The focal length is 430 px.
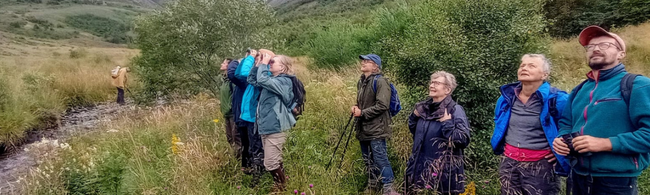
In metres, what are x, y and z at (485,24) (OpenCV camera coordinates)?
(1.87, -0.86, 5.16)

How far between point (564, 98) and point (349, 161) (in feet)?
8.69

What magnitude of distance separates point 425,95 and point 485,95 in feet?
2.24

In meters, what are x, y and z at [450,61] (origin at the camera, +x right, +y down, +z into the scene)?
(1.44, -0.41, 5.04)

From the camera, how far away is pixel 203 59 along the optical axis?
10.7m

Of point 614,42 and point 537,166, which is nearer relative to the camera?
point 614,42

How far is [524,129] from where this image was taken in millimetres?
3094

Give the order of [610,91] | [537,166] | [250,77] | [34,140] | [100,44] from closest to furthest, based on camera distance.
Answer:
[610,91]
[537,166]
[250,77]
[34,140]
[100,44]

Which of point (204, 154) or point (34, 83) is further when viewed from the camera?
point (34, 83)

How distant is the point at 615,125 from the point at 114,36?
7091cm

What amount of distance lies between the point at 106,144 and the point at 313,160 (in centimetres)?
408

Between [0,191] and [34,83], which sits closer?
[0,191]

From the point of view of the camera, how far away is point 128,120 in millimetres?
9152

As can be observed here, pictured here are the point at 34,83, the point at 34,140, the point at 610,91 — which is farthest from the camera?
the point at 34,83

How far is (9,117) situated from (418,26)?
9.96m

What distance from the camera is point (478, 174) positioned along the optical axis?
4.57m

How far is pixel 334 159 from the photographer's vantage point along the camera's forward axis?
5.17m

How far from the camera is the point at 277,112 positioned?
4398 millimetres

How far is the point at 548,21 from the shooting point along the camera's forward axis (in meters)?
5.57

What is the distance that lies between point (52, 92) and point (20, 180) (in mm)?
10160

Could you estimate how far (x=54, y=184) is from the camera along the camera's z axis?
503 cm

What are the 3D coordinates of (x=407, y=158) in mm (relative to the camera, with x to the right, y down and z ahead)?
(1012, 746, 5322)

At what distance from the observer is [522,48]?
5.02m
